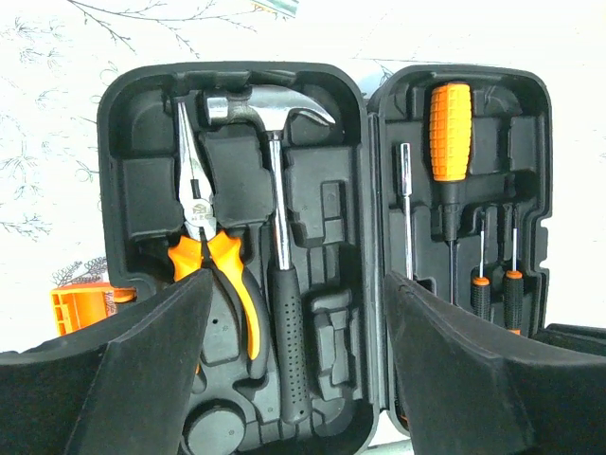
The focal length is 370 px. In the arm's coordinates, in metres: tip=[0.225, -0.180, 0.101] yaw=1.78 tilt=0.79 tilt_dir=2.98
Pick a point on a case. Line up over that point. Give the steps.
Case: at (346, 218)
Going straight down, the gripper lands at: (253, 245)
Gap right in the image ≈ 0.054 m
Gap up in the image ≈ 0.015 m
Image right, in the arm's axes = (cos(yaw), sin(yaw)) = (cos(1.78), sin(1.78)) = (-0.208, 0.978)
Image up, in the arm's axes = (-sin(yaw), cos(yaw)) = (-0.978, -0.208)
Move = gap right × image right + gap up × image up = 0.054 × (-0.208, 0.978) + 0.015 × (-0.978, -0.208) = (-0.026, 0.050) m
Target = tip + move = (0.225, -0.180) + (-0.026, 0.050) = (0.199, -0.130) m
Length of the move = √((-0.026)² + 0.050²) = 0.056 m
Lined up before moving (within 0.02 m)? 0.056 ≥ 0.02, so no
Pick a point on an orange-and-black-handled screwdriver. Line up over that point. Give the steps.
Orange-and-black-handled screwdriver: at (480, 283)
Going straight down, the gripper lands at: (253, 245)
Gap right in the image ≈ 0.164 m
Gap up in the image ≈ -0.037 m
Image right, in the arm's axes = (cos(yaw), sin(yaw)) = (cos(1.78), sin(1.78)) = (-0.208, 0.978)
Image up, in the arm's axes = (-sin(yaw), cos(yaw)) = (-0.978, -0.208)
Move = gap right × image right + gap up × image up = 0.164 × (-0.208, 0.978) + (-0.037) × (-0.978, -0.208) = (0.002, 0.168) m
Target = tip + move = (0.225, -0.180) + (0.002, 0.168) = (0.227, -0.012) m
Length of the move = √(0.002² + 0.168²) = 0.168 m
Lined up before moving (within 0.02 m)? 0.168 ≥ 0.02, so no
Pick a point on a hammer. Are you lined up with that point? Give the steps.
Hammer: at (266, 106)
Going straight down, the gripper lands at: (253, 245)
Gap right in the image ≈ 0.005 m
Gap up in the image ≈ 0.079 m
Image right, in the arm's axes = (cos(yaw), sin(yaw)) = (cos(1.78), sin(1.78)) = (-0.208, 0.978)
Image up, in the arm's axes = (-sin(yaw), cos(yaw)) = (-0.978, -0.208)
Move = gap right × image right + gap up × image up = 0.005 × (-0.208, 0.978) + 0.079 × (-0.978, -0.208) = (-0.078, -0.012) m
Target = tip + move = (0.225, -0.180) + (-0.078, -0.012) = (0.147, -0.192) m
Length of the move = √((-0.078)² + (-0.012)²) = 0.079 m
Lined up (within 0.02 m)? 0.079 ≥ 0.02, so no
